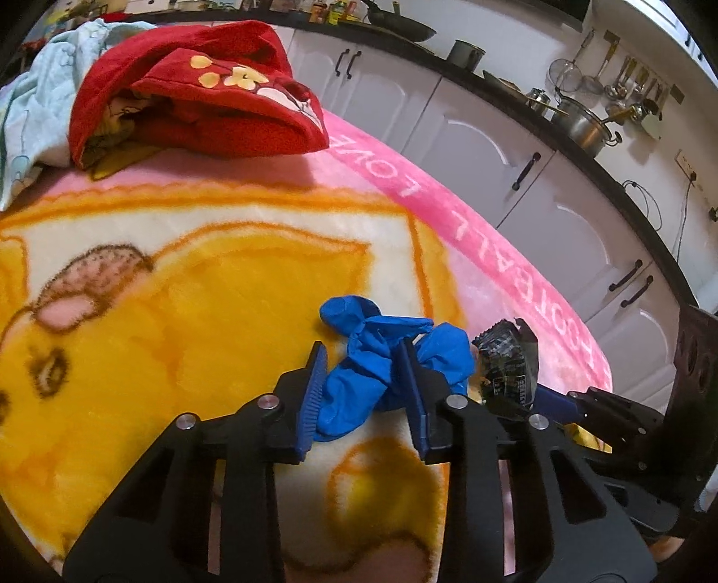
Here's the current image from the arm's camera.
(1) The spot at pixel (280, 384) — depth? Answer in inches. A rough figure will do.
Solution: 3 in.
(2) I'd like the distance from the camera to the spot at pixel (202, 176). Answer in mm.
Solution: 171 mm.
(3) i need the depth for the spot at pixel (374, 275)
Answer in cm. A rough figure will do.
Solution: 17 cm.
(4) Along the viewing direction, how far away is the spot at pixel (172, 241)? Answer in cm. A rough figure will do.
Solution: 13 cm.
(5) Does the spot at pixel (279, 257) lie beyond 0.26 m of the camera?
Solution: Nope.
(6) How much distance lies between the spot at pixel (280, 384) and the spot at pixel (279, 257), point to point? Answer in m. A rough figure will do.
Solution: 0.08 m.
